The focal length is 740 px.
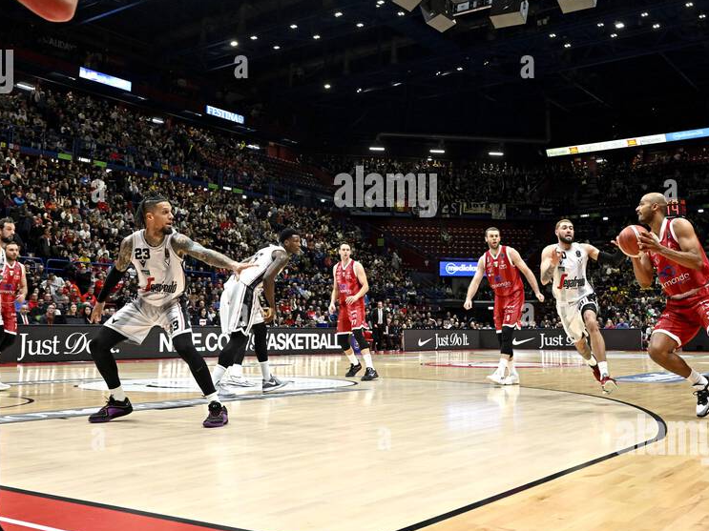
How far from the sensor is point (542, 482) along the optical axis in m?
3.66

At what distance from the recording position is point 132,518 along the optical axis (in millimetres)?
2949

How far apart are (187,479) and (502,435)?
2.49 meters

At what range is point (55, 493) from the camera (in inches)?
135

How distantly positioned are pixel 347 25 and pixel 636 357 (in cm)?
1425

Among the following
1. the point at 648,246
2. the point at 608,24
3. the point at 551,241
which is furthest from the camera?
the point at 551,241

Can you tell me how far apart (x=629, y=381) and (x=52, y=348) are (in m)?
11.1

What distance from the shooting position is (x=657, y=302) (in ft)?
96.2

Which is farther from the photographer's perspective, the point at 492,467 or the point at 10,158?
the point at 10,158

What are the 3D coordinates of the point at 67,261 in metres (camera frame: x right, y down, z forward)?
(-7.08, -0.11, 18.55)

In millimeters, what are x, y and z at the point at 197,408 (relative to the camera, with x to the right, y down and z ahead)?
(-1501, 1367, 7202)

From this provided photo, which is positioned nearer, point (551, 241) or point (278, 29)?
point (278, 29)

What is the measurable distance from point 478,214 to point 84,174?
20.1m

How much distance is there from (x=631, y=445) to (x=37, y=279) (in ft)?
50.4

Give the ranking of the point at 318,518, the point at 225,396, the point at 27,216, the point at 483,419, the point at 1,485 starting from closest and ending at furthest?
the point at 318,518 < the point at 1,485 < the point at 483,419 < the point at 225,396 < the point at 27,216

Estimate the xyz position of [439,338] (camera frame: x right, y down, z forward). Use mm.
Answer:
(2817, 2403, 24251)

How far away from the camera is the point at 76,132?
972 inches

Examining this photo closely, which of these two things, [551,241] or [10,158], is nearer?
[10,158]

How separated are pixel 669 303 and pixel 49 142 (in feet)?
70.1

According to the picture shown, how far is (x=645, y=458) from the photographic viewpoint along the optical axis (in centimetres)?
427

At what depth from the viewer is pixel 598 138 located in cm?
3600

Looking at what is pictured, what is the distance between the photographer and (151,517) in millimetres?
2975

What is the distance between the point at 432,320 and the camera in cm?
3193
